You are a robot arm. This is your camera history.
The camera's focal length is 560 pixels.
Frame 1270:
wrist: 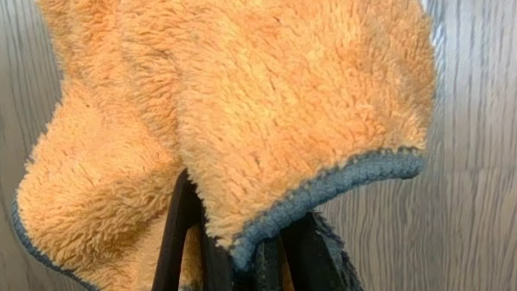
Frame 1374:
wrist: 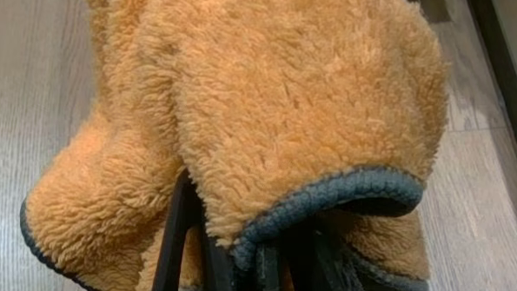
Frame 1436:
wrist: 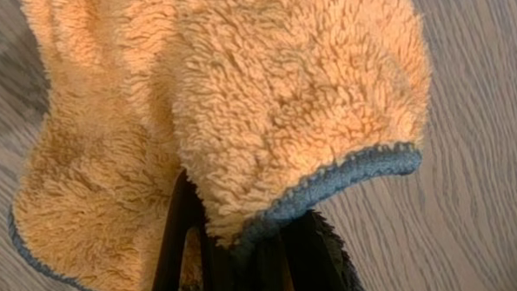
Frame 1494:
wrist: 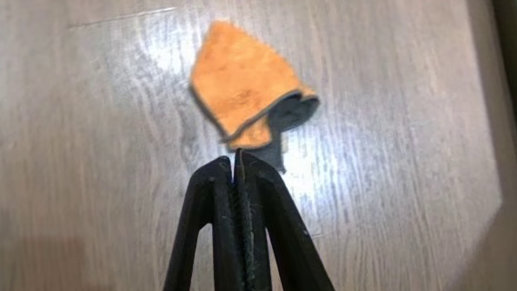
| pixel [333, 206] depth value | 0.685 m |
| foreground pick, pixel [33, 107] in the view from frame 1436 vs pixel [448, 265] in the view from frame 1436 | pixel [33, 107] in the view from frame 1436 |
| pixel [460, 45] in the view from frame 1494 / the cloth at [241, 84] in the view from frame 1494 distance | 0.285 m |
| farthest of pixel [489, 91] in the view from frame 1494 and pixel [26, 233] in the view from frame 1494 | pixel [489, 91] in the view from frame 1494 |
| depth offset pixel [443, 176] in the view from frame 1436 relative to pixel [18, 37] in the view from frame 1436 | 0.139 m |
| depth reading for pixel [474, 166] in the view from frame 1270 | 0.558 m |
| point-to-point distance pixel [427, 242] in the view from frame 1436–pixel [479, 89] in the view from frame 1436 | 0.124 m |
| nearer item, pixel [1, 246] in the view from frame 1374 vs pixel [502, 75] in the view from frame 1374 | pixel [1, 246] in the view from frame 1374 |
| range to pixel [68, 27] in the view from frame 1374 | 0.873 m |
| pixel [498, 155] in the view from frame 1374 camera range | 0.832 m |
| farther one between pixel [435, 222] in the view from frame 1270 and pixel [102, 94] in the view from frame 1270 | pixel [435, 222] in the view from frame 1270 |
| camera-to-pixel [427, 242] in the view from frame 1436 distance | 0.440 m |
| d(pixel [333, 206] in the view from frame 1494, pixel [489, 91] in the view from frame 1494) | 0.243 m |
